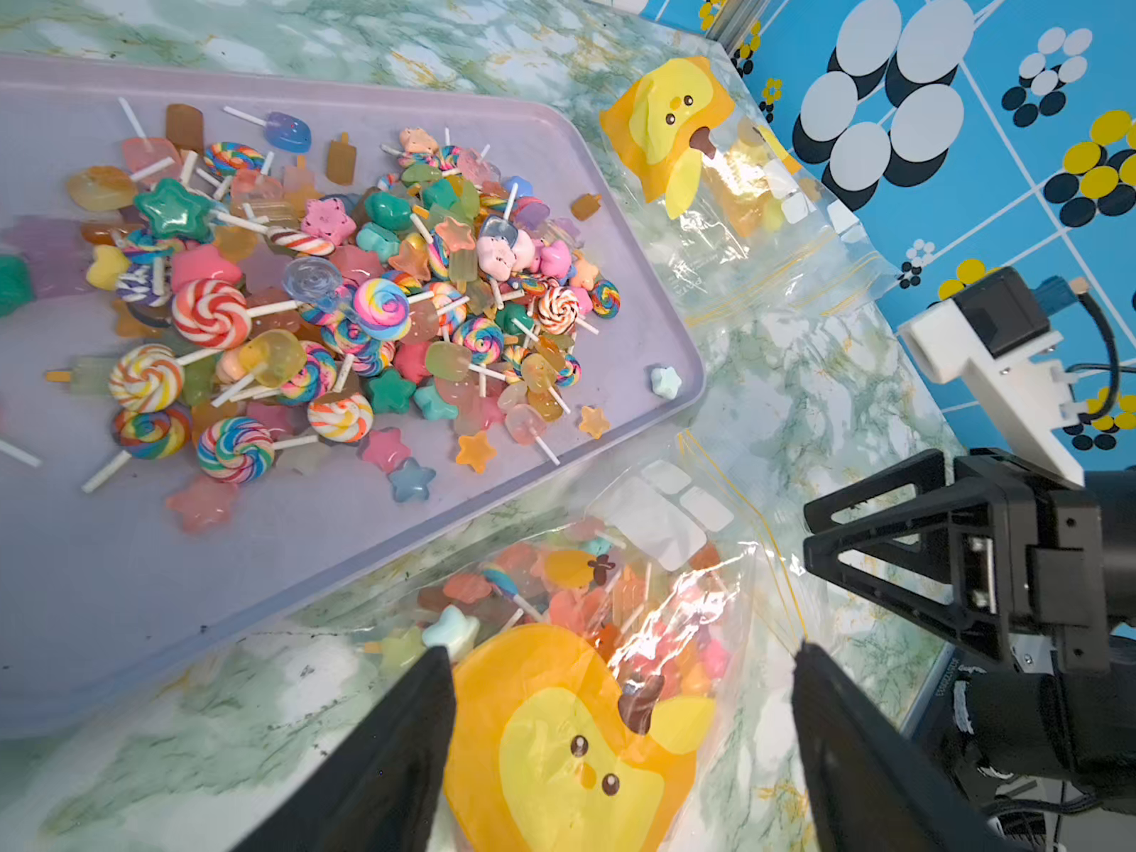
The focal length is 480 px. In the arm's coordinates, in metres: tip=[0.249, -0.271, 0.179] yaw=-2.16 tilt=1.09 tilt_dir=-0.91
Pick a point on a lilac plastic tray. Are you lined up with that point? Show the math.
Lilac plastic tray: pixel (69, 598)
Where the gripper would land if lowered straight down: (429, 687)
Error right in the picture ≈ -0.131 m
Error up in the picture ≈ 0.025 m
Picture right, in the arm's axes = (cos(yaw), sin(yaw)) = (cos(-2.16), sin(-2.16)) = (-0.556, -0.831)
Picture up, in the arm's axes = (-sin(yaw), cos(yaw)) = (0.831, -0.556)
Move = error right · picture right + error up · picture up = -0.131 · (-0.556, -0.831) + 0.025 · (0.831, -0.556) = (0.094, 0.095) m
New position = tip + move = (0.249, -0.271) + (0.094, 0.095) = (0.343, -0.176) m
Distance to move = √(0.094² + 0.095²) = 0.134 m
Lined up (within 0.02 m)? 0.134 ≥ 0.02, so no
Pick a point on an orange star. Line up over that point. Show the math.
Orange star: pixel (476, 451)
Where the gripper would land if lowered straight down: (429, 687)
Error right in the picture ≈ 0.003 m
Error up in the picture ≈ 0.108 m
Picture right, in the arm's axes = (cos(yaw), sin(yaw)) = (cos(-2.16), sin(-2.16)) = (-0.556, -0.831)
Picture up, in the arm's axes = (-sin(yaw), cos(yaw)) = (0.831, -0.556)
Move = error right · picture right + error up · picture up = 0.003 · (-0.556, -0.831) + 0.108 · (0.831, -0.556) = (0.088, -0.063) m
New position = tip + move = (0.249, -0.271) + (0.088, -0.063) = (0.337, -0.334) m
Distance to move = √(0.088² + (-0.063)²) = 0.108 m
Lined up to begin with (within 0.02 m)? 0.108 ≥ 0.02, so no
